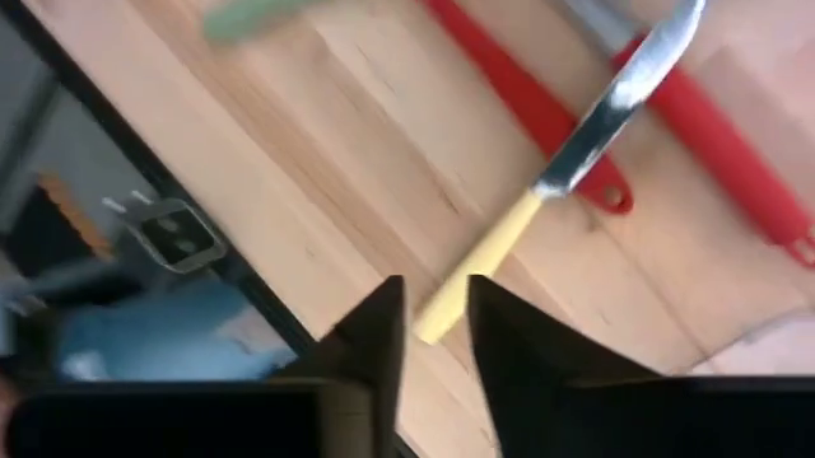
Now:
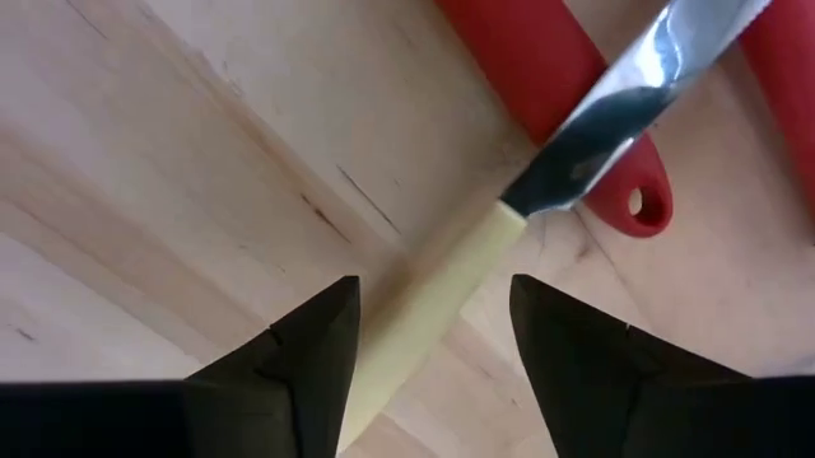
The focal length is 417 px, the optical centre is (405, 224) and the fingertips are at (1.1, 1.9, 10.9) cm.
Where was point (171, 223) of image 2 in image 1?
[377, 196]
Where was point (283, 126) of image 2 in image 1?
[424, 146]
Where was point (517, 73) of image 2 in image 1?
[540, 125]
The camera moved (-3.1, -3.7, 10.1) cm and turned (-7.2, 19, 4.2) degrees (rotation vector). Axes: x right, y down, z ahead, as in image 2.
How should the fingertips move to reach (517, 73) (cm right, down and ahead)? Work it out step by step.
Match in image 1: (540, 125)
Lens distortion: small
With the camera's turn undone = (540, 125) rotated by (7.2, -19, -4.2) degrees = (390, 69)
Disparity in x = 390 - 517 = -127 px
Pixels from centre = 390 - 405 = -15 px
Depth = (focal length * move right - pixels from centre * move ahead) / disparity = (417 * (-3.1) - (-15) * 10.1) / (-127) = (-1292.7 - (-151.5)) / (-127) = -1141.2 / (-127) = 9.0 cm
Right of the camera = (x - centre x) * depth / focal length = (517 - 405) * 9.0 / 417 = 2.4 cm
Down from the camera = (y - centre y) * depth / focal length = (73 - 224) * 9.0 / 417 = -3.3 cm
Offset = (right, down, depth) - fingertips = (2.4, -3.3, 9.0) - (1.1, 1.9, 10.9) = (1.3, -5.2, -1.9) cm
If I closed now, would that point be between the fingertips? no
